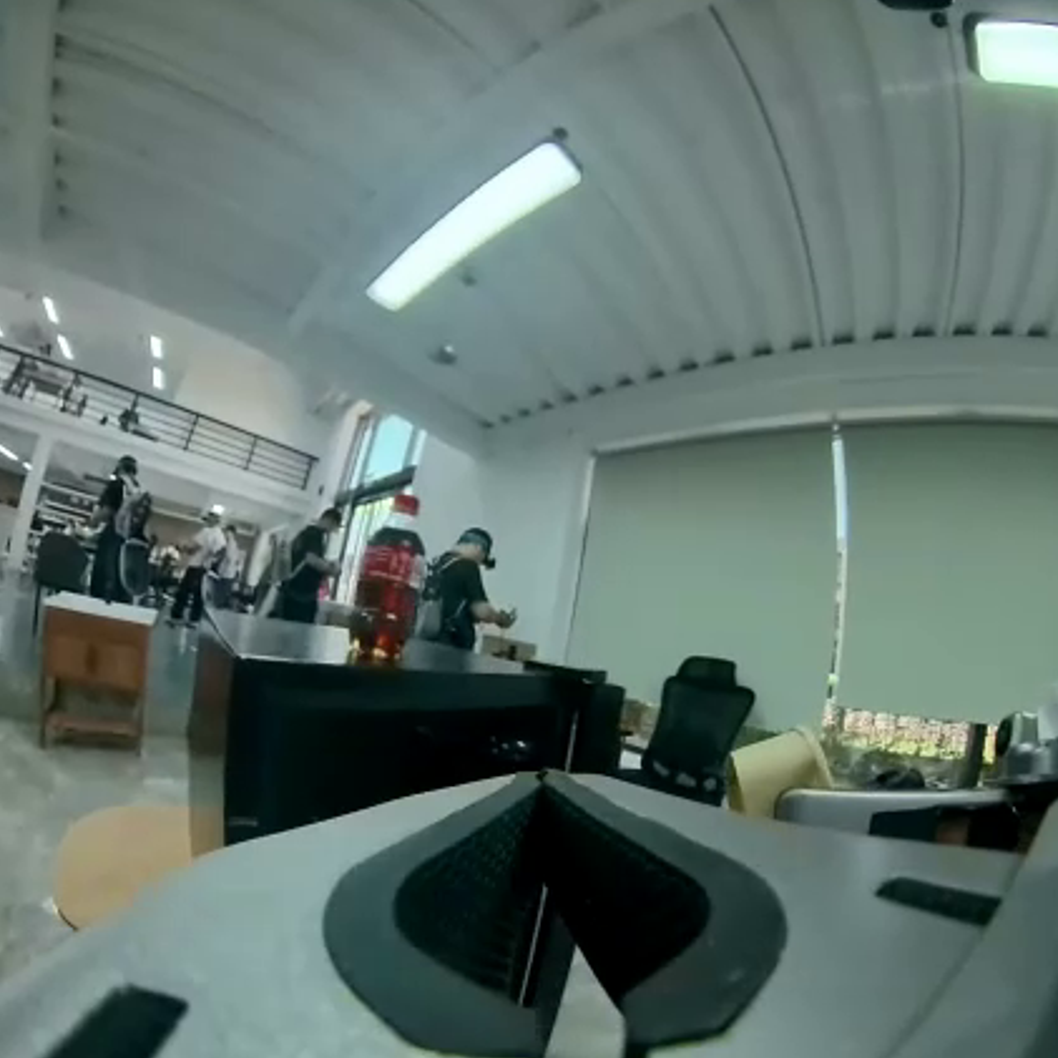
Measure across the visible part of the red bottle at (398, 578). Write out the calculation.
Physical size ~ 6.1 cm
Edge pixels: (359, 570), (421, 583)
Size in pixels = sqrt((421 - 359)**2 + (583 - 570)**2) = 63 px
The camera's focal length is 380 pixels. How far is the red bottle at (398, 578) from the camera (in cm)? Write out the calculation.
Depth = focal length * physical size / size in pixels = 380 * 6.1 / 63 = 36.8 cm
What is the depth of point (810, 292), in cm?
136.8
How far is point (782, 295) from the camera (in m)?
1.463
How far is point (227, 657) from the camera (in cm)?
21.7
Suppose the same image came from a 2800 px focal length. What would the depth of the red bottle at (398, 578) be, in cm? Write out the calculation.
Depth = focal length * physical size / size in pixels = 2800 * 6.1 / 63 = 271.1 cm
